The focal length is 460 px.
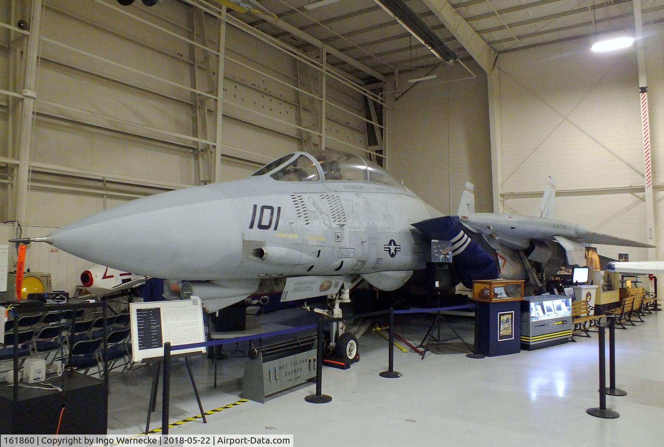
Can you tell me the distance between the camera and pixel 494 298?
711 centimetres

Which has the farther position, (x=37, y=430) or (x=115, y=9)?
(x=115, y=9)

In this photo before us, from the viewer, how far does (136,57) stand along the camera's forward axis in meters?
10.6

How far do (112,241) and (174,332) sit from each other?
937mm

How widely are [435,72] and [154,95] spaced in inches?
427

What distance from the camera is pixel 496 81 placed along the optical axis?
16.1 metres

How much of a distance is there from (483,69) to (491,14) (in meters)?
2.21

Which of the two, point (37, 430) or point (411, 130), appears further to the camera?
point (411, 130)

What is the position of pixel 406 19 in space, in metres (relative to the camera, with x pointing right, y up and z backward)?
(1.90, 5.20, -11.80)

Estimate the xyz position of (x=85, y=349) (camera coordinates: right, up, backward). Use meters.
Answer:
(-2.62, -1.34, -4.93)

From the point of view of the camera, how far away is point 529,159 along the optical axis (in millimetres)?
15641

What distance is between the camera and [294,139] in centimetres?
1485

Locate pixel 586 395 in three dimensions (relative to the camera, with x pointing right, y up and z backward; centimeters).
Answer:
(277, -187, -503)

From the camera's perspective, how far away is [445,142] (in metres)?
17.3

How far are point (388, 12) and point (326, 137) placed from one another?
4.80 metres

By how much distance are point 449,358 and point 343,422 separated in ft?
10.5

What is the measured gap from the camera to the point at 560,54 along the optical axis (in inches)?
601

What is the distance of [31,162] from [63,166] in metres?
0.61

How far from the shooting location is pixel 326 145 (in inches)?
626

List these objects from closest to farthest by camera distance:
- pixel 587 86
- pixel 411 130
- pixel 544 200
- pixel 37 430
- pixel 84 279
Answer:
1. pixel 37 430
2. pixel 84 279
3. pixel 544 200
4. pixel 587 86
5. pixel 411 130

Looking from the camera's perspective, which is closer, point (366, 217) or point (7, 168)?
point (366, 217)

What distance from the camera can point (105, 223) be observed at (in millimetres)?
3758

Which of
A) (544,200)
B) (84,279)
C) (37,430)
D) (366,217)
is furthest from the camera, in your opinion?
(544,200)
